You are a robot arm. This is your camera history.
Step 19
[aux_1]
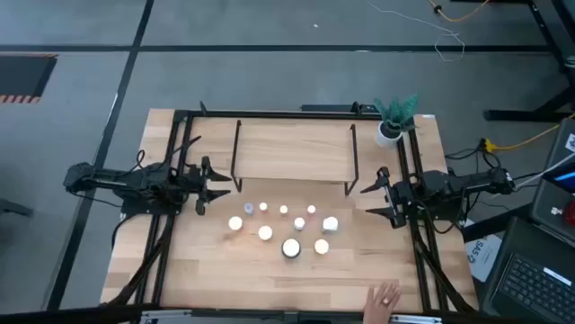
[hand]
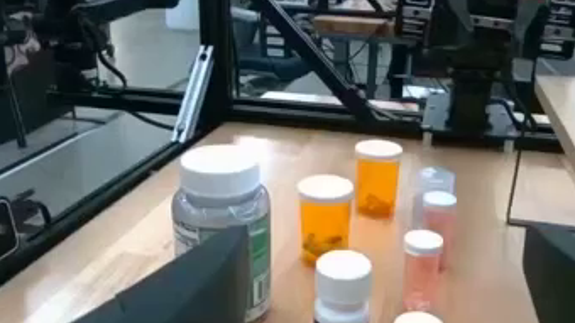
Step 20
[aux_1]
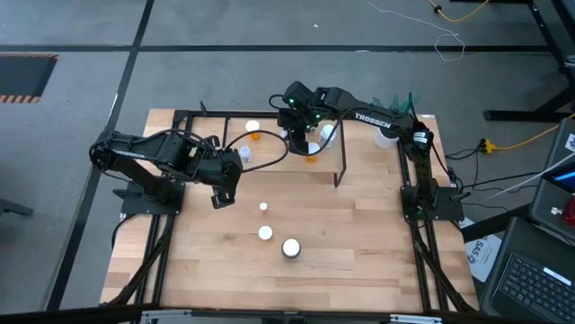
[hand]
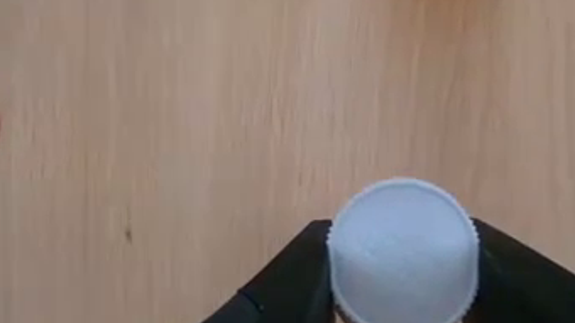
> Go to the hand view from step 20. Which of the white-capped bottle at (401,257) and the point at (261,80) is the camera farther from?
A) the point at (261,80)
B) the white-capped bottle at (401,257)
A
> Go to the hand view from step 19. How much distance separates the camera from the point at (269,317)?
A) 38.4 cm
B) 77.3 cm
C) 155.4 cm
A
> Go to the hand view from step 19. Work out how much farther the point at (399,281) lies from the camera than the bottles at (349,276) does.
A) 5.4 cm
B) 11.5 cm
B
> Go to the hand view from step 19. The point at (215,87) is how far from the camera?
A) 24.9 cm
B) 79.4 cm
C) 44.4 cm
B
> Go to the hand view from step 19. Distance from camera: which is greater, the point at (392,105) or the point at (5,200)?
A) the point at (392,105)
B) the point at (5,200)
A
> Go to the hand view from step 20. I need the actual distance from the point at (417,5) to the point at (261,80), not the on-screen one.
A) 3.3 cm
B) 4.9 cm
B
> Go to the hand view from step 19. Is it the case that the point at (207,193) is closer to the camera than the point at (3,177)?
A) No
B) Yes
B
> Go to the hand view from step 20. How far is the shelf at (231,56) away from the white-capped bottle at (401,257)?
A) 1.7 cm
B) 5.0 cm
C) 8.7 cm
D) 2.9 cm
C
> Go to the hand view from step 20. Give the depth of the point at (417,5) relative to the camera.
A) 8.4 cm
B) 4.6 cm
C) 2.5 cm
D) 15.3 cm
D
